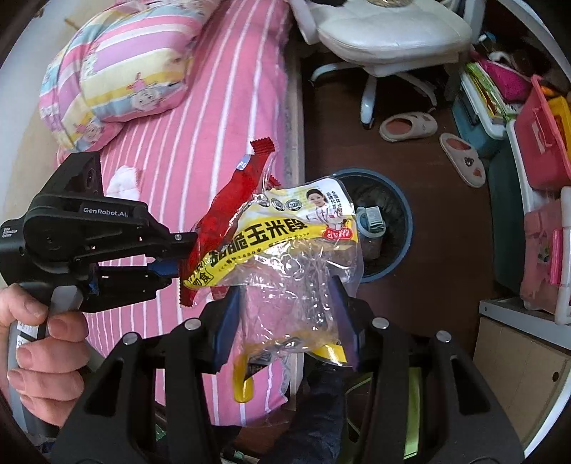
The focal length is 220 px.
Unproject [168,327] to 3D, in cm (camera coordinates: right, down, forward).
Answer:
(-24.6, 20.4, 38.1)

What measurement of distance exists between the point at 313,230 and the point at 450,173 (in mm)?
848

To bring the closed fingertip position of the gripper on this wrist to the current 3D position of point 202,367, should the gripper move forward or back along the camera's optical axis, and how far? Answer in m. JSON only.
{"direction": "back", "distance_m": 0.066}

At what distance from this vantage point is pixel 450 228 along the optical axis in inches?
25.34

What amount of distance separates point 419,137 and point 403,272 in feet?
1.764

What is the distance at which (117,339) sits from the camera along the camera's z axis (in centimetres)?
44.1

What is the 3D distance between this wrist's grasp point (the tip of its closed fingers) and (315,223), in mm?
44

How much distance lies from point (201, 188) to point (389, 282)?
65.7 centimetres

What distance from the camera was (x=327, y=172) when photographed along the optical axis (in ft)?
2.706

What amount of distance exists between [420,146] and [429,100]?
0.795 ft

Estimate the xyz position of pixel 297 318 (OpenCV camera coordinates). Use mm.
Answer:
(6, 49, 115)

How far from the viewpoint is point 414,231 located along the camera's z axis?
0.691m

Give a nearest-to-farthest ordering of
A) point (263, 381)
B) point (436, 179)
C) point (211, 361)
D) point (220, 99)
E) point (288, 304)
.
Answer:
point (211, 361) → point (288, 304) → point (263, 381) → point (220, 99) → point (436, 179)

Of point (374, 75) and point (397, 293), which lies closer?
point (374, 75)

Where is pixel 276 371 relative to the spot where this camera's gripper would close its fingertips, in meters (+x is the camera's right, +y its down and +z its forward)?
(-0.023, 0.271, 0.278)

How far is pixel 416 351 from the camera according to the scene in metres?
0.062

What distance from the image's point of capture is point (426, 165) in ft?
2.300

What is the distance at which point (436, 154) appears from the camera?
0.689 m

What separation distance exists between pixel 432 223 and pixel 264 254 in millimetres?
772

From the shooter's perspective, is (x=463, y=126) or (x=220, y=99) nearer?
(x=220, y=99)

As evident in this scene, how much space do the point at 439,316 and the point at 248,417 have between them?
27.37 inches

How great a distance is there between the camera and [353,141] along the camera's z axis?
809 mm

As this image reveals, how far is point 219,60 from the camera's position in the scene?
45.5 centimetres

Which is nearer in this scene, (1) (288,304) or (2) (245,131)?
(1) (288,304)

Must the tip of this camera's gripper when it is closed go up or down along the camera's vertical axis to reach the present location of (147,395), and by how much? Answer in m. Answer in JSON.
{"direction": "down", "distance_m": 0.021}

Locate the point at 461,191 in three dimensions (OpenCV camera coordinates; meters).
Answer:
(0.672, -0.147, 0.639)

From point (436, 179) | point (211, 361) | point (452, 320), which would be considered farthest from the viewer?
point (436, 179)
